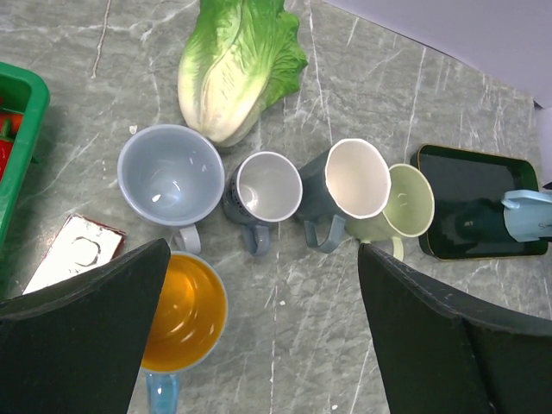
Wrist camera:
Quick one, camera's view: which side of the handle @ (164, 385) is farther from the gripper, left or right?
left
Suppose a toy car drives from the mug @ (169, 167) straight to the photo's right side. Does it have to cross the middle of the photo?
yes
If a curtain were drawn across the photo starting from the right edge, would the handle be hidden before the centre is?
no
Is the mug more or less of a hazard to an arm working on the right side of the view than to one on the left?
less
